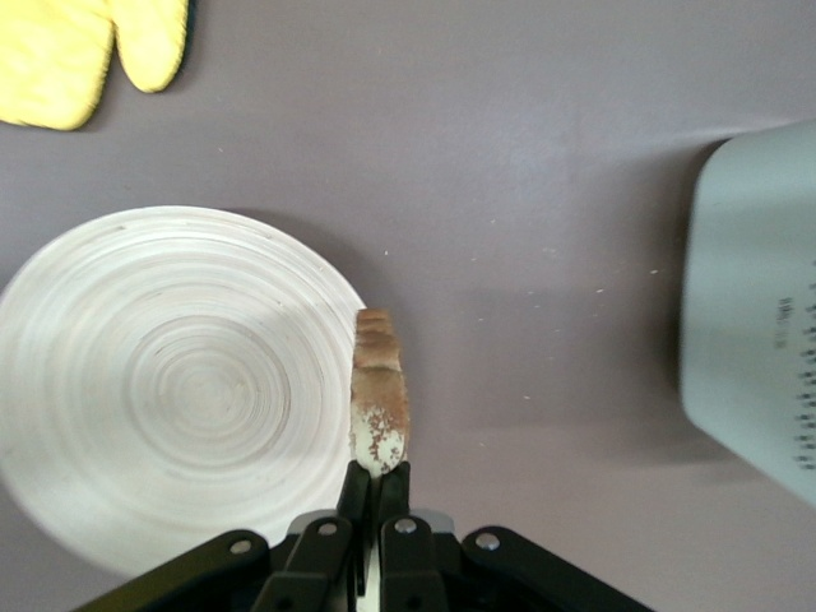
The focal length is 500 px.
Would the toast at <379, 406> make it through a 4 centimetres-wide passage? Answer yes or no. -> yes
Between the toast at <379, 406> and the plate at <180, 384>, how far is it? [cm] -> around 29.9 centimetres
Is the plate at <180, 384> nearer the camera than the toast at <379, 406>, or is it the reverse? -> the toast
